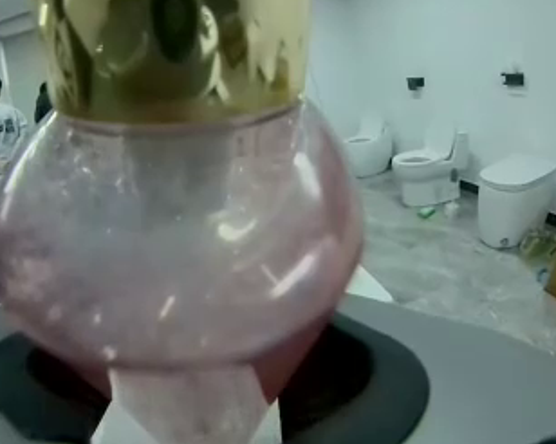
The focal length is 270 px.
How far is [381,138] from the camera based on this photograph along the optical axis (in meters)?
3.124

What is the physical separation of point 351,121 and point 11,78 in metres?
4.741

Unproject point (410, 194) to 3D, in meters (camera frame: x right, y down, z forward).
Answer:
(1.192, -0.209, 2.446)

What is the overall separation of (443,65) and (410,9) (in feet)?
2.338

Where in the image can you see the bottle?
[166, 219]

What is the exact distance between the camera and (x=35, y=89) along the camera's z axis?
225.5cm

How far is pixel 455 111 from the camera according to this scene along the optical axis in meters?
2.429

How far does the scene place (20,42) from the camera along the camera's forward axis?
1.921 m

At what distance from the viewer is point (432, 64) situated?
2.428 metres

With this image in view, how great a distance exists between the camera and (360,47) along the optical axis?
3.230 m

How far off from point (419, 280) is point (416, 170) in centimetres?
107.7

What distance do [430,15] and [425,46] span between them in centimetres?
31.9

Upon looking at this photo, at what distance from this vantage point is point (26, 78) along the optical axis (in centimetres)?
214.9

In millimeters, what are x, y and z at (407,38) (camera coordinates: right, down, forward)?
(1544, -1887, 2554)

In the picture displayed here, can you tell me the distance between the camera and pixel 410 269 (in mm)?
1765
